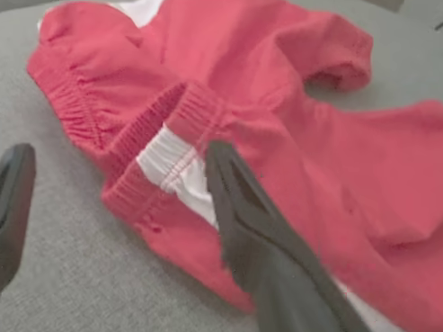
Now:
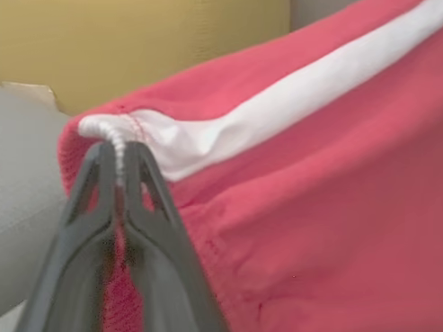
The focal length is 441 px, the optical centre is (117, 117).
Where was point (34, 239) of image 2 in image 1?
out of view
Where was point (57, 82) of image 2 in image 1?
out of view
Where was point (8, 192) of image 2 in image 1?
out of view
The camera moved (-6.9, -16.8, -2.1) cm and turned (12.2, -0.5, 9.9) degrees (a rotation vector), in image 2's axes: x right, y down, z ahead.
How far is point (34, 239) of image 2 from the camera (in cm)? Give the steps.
Same point in image 1: out of view, so can't triangulate
Estimated depth ≈ 61.4 cm
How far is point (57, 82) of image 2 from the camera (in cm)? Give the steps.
Same point in image 1: out of view, so can't triangulate
Estimated depth ≈ 98.5 cm
